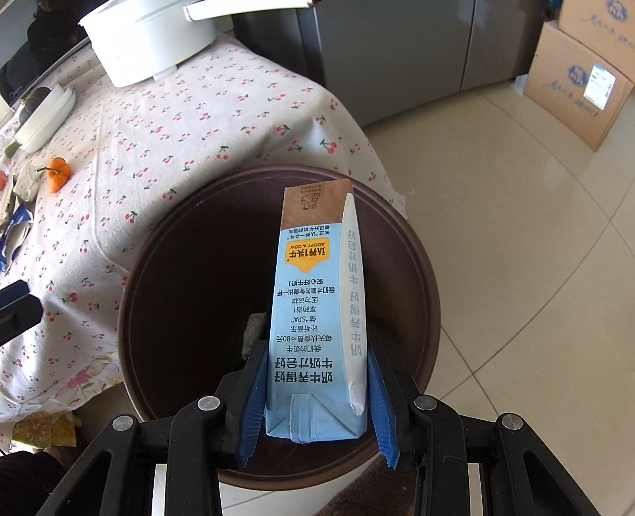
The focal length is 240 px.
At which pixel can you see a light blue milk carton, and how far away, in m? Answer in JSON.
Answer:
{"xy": [314, 318], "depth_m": 0.110}

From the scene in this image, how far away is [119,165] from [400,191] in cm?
45.4

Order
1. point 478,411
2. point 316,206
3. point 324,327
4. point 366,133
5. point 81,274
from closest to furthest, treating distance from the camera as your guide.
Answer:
point 324,327 → point 316,206 → point 81,274 → point 478,411 → point 366,133

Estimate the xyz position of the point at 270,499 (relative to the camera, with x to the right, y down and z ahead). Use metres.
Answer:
(-0.078, 0.402, 0.355)

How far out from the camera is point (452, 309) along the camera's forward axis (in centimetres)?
40.4

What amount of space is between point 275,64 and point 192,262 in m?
0.262

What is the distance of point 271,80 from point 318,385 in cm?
30.3

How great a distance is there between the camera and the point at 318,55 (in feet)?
1.249

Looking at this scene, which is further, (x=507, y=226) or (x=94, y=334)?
(x=507, y=226)

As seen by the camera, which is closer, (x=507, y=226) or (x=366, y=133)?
(x=507, y=226)

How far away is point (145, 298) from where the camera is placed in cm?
22.2

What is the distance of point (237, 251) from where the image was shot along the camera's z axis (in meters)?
0.297

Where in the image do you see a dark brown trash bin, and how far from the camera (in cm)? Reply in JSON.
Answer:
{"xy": [429, 302], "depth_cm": 17.0}

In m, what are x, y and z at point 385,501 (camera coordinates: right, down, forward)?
(0.094, 0.319, 0.273)

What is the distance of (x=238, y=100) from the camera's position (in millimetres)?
251

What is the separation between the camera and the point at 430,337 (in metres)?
0.161

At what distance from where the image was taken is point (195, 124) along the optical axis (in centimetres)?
24.3

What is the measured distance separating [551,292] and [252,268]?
0.507 m

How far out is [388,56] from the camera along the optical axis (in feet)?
1.391
